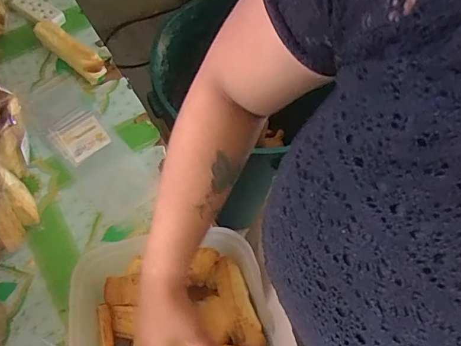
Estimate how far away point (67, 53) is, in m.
0.78
